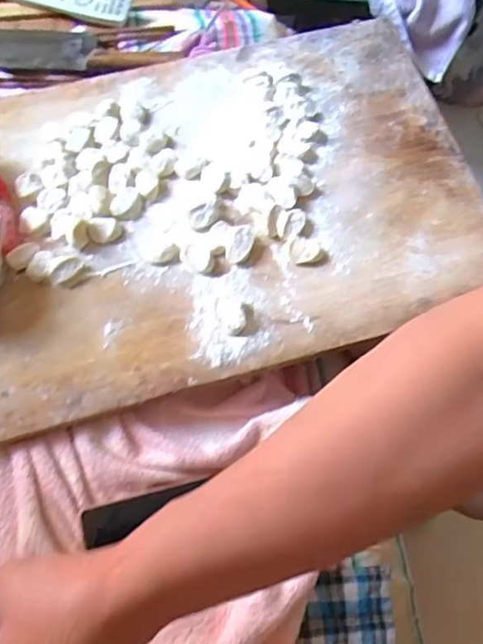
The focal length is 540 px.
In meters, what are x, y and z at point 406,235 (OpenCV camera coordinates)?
(0.170, -0.089, 0.572)

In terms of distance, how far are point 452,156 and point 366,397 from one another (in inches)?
18.35

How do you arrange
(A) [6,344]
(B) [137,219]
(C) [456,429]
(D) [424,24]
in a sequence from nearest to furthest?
(C) [456,429], (A) [6,344], (B) [137,219], (D) [424,24]

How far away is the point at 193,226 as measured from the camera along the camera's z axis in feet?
1.81

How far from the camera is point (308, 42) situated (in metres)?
0.68

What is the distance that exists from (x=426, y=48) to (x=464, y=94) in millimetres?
566

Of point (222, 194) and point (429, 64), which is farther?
point (429, 64)

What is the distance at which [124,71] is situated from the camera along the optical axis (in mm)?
650

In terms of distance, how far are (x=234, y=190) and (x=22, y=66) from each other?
1.056ft

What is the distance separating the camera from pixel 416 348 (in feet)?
0.79

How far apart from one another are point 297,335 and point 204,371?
95 mm

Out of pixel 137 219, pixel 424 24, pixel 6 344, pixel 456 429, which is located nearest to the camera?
pixel 456 429

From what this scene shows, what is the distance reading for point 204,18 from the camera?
80.3 cm

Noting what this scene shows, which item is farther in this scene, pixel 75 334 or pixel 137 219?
pixel 137 219

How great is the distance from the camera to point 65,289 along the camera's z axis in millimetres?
523

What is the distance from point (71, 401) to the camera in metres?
0.47

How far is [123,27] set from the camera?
749 millimetres

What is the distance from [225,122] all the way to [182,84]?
7.4 cm

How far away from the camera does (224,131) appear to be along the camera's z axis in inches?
23.84

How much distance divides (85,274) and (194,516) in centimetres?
33.7

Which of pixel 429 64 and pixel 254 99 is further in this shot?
pixel 429 64

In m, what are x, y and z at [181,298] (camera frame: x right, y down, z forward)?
(-0.059, -0.022, 0.526)

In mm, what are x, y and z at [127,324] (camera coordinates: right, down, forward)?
(-109, 4, 510)
